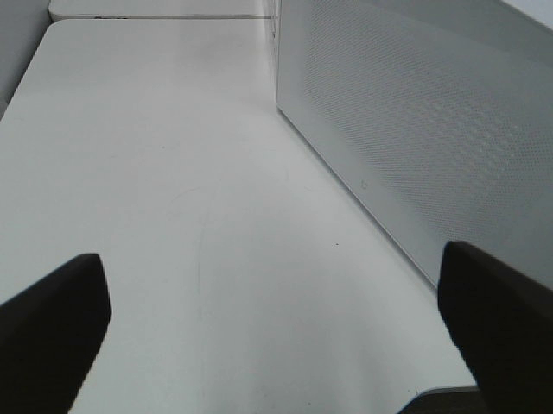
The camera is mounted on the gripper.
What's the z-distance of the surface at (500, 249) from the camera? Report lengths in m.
0.301 m

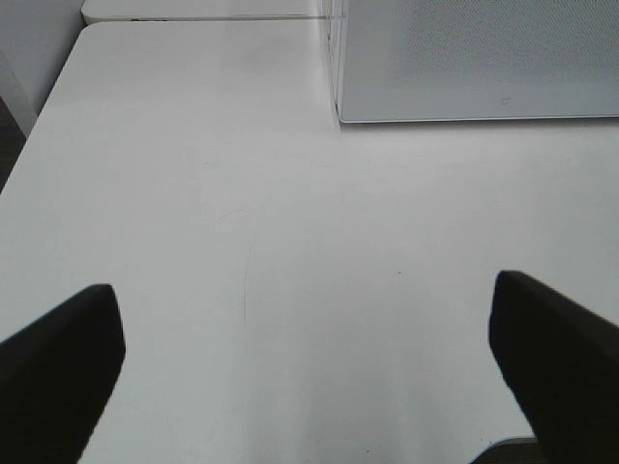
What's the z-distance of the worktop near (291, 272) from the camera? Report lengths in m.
0.419 m

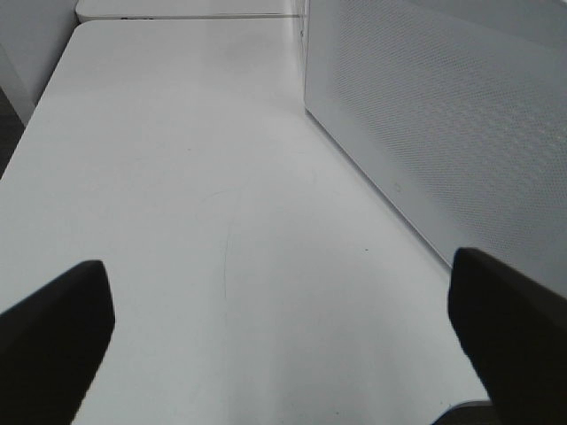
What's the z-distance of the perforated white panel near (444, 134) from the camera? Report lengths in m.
0.344 m

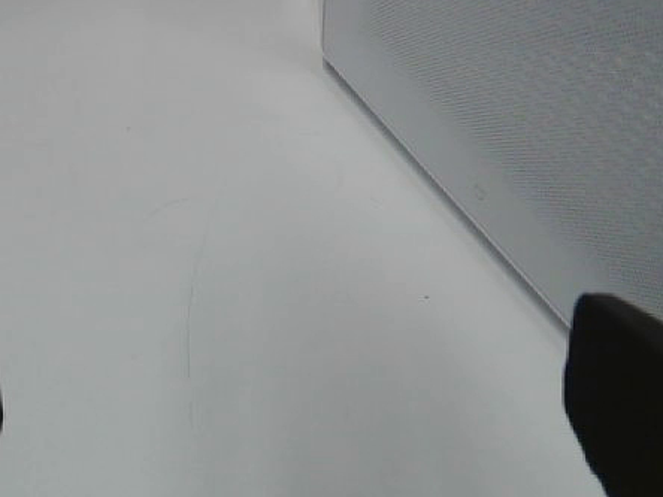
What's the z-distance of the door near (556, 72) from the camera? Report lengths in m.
0.341 m

